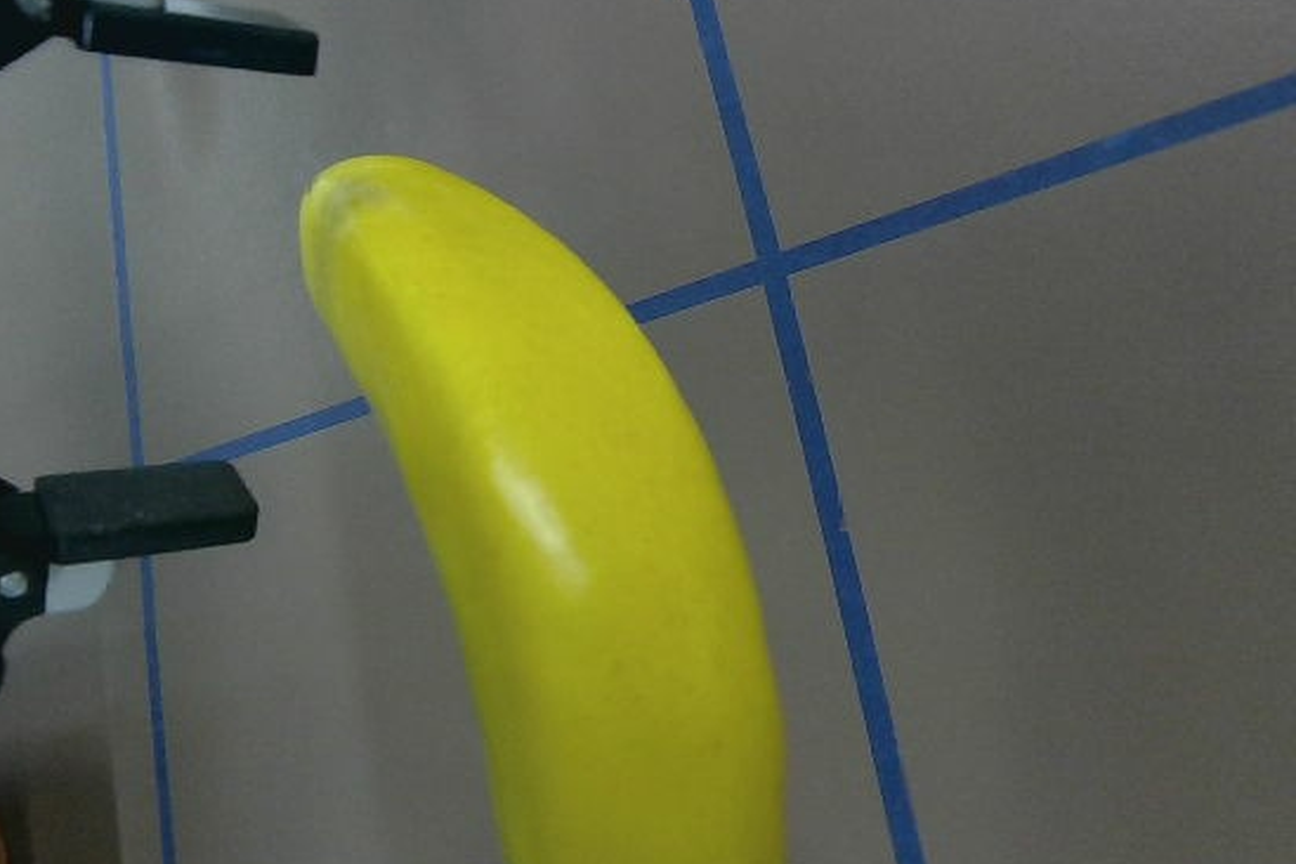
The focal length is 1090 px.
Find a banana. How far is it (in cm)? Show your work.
Location: (558, 470)
Endpoints: (442, 575), (719, 480)
Apparent size = √((719 - 442)² + (575 - 480)²) = 293 px
Actual size ≈ 3.7 cm
Distance from the camera = focal length · actual size / apparent size = 1090 · 3.7 / 293 = 13.8 cm
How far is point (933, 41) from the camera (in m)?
0.41
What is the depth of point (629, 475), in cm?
13.0
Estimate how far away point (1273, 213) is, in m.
0.34
